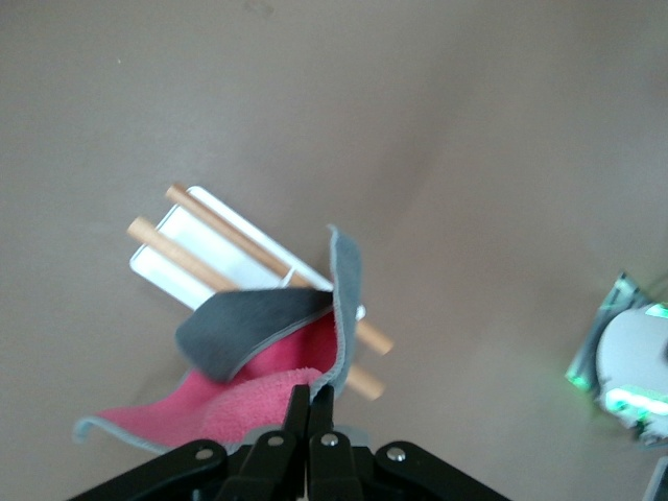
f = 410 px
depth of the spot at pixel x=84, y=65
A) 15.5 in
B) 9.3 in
A
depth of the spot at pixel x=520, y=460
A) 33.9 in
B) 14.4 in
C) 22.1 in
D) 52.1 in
C
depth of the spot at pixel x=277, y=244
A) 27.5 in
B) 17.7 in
B
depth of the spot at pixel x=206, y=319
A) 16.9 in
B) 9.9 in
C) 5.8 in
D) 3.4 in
B
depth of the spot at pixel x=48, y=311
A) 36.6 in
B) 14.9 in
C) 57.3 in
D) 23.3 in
B
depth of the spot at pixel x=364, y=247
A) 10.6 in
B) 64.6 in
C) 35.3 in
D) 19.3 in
D
